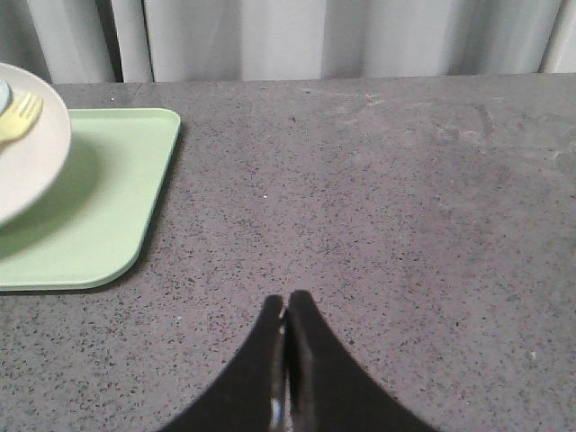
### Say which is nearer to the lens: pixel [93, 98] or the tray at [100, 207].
The tray at [100, 207].

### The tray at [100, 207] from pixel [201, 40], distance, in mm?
303mm.

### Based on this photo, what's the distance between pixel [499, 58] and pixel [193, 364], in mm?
570mm.

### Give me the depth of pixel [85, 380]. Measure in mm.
272mm.

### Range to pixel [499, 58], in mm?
612mm.

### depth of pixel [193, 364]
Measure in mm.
278mm.

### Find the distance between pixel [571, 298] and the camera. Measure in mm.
314mm.

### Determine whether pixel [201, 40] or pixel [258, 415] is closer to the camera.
Pixel [258, 415].

